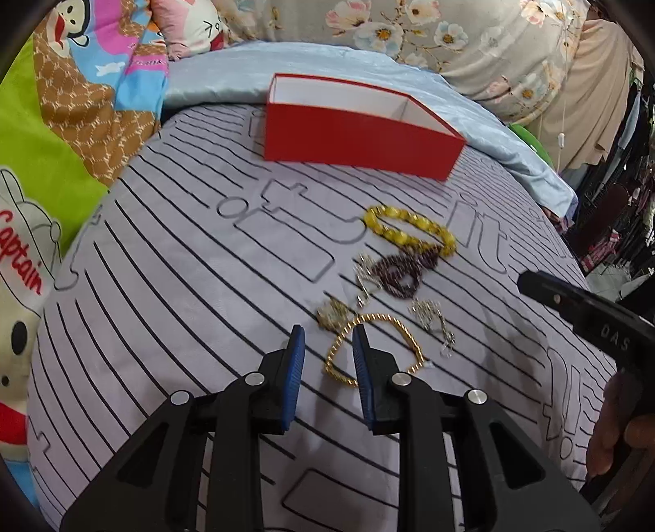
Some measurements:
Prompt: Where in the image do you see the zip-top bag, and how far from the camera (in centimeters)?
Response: zip-top bag not found

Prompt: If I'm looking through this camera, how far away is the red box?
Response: approximately 22.9 cm

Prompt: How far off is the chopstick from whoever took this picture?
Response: chopstick not found

